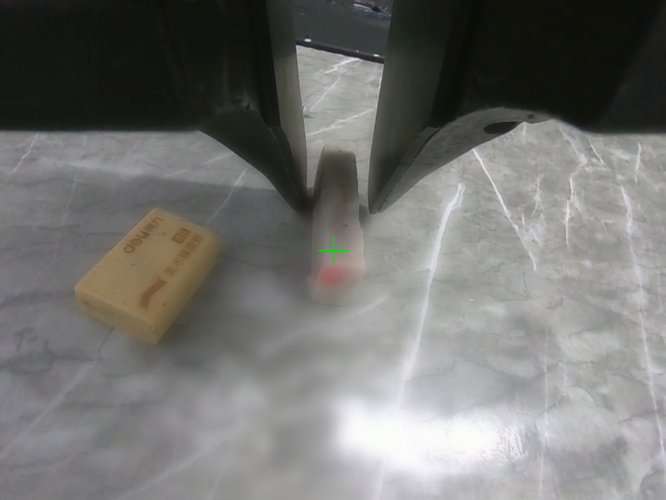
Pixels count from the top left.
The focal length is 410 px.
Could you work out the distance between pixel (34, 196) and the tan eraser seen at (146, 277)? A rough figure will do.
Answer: roughly 6 cm
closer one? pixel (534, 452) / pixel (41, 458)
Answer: pixel (41, 458)
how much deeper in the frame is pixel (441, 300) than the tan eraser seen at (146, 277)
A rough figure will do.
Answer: roughly 3 cm
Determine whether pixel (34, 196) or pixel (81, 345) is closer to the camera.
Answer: pixel (81, 345)
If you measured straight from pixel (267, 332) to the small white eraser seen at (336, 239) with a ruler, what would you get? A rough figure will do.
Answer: roughly 3 cm
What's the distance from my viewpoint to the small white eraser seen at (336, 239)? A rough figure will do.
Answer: roughly 11 cm
